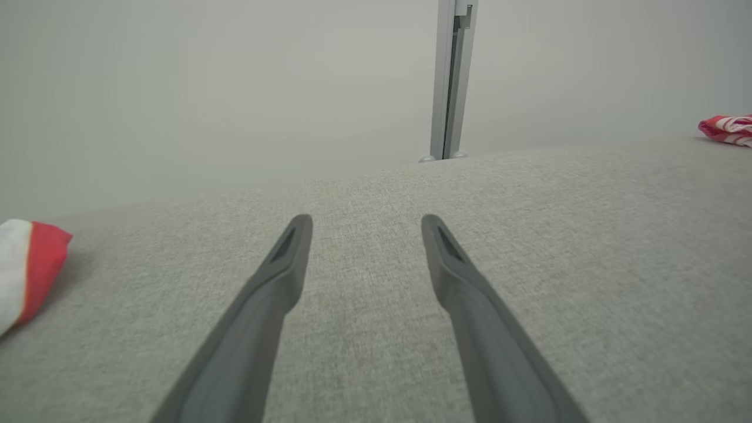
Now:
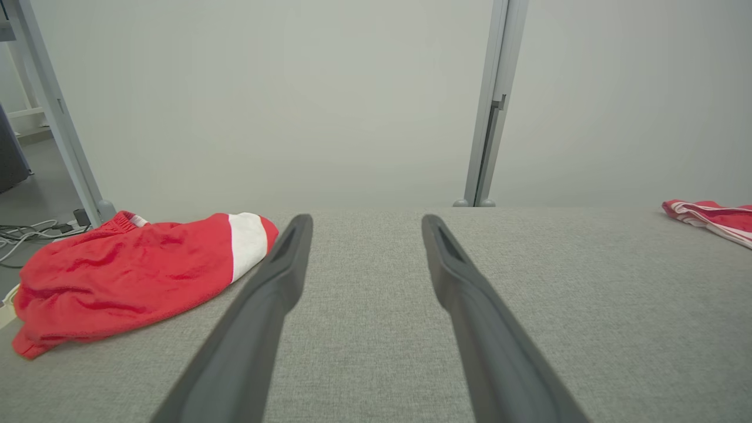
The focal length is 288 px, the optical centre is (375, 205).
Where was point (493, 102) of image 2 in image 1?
[456, 18]
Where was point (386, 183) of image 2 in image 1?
[328, 144]
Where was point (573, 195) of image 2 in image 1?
[556, 135]
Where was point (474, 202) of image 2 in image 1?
[443, 157]
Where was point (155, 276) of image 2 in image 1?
out of view
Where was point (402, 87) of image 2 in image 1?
[329, 0]
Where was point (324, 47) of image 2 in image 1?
out of view
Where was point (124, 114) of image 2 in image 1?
out of view
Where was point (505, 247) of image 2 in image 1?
[532, 215]
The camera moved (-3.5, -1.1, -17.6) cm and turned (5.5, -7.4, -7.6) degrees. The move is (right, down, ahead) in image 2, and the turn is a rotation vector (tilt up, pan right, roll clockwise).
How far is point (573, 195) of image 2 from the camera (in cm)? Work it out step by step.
In image 1: (556, 135)
Lens distortion: small
Without the rotation = (556, 135) rotated by (-5.5, 7.4, 7.6) degrees = (616, 187)
Shift in x = 616 - 573 = 43 px
Pixels from centre = 616 - 375 = 241 px
Depth = (focal length × move right - pixels from centre × move ahead) / shift = (288 × (-3.5) - 241 × (-17.6)) / 43 = (-1008 - (-4241.6)) / 43 = 3233.6 / 43 = 75.2 cm
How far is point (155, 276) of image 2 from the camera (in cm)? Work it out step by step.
In image 1: out of view, so can't triangulate
Estimated depth ≈ 27.4 cm
